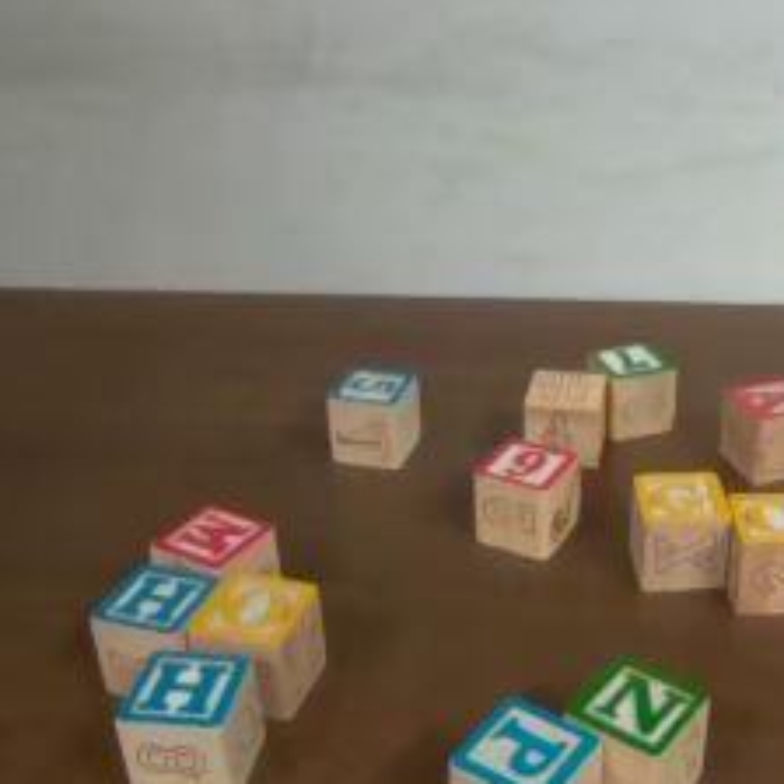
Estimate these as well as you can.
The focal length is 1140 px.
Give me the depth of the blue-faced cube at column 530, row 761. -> approx. 290 mm
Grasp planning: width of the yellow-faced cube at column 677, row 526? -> approx. 33 mm
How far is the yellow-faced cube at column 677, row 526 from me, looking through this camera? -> approx. 388 mm
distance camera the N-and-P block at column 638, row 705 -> approx. 308 mm
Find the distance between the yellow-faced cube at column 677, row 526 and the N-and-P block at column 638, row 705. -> approx. 93 mm
